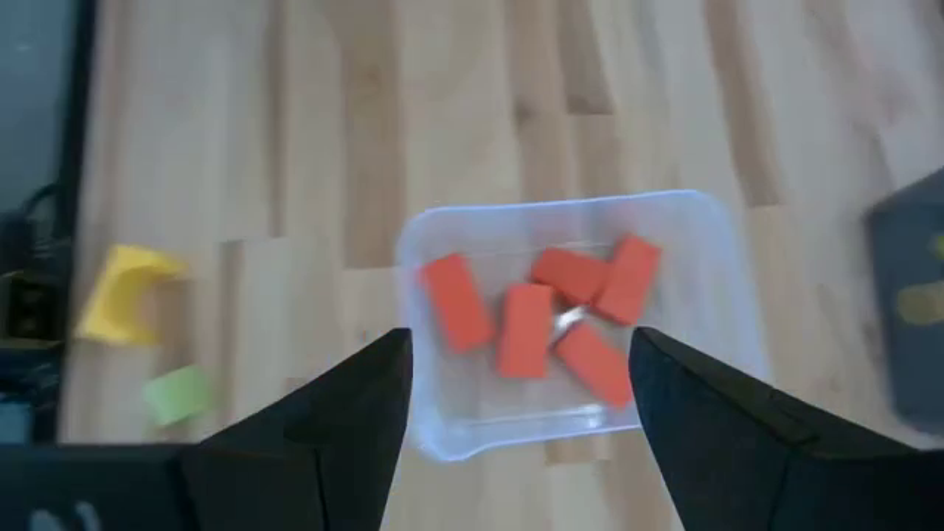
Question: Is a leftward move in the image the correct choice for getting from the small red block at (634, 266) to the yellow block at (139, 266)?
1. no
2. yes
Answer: 2. yes

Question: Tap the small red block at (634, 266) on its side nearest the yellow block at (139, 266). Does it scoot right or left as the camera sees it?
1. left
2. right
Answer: 2. right

